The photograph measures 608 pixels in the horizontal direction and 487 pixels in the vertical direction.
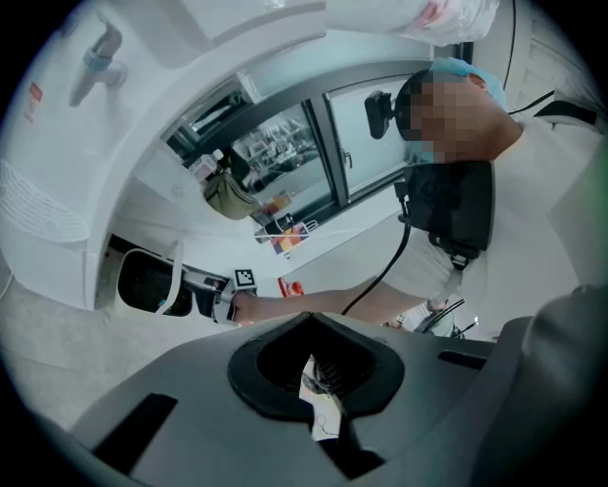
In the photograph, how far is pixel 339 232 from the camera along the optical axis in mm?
1081

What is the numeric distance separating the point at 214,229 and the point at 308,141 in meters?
0.73

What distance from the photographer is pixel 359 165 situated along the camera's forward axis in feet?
3.03

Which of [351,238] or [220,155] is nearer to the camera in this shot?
[220,155]

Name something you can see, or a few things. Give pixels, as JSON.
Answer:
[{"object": "container", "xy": [147, 283]}]

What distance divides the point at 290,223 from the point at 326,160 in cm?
44.7

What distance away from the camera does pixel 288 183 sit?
1.05m

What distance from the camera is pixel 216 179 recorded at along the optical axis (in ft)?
1.59

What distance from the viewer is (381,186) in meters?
1.08

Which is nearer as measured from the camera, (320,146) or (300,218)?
(320,146)

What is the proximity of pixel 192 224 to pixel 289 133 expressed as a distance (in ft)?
2.29

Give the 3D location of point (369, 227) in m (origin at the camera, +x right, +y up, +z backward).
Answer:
(0.483, 0.112, -1.026)

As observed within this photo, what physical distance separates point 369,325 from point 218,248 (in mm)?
616

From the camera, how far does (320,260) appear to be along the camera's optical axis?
1068mm

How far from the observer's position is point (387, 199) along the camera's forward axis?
105.7 centimetres

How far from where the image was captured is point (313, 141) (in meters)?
0.78

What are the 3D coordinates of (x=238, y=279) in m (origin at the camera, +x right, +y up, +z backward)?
(-0.158, -0.088, -0.321)

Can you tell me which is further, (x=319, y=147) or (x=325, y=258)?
(x=325, y=258)
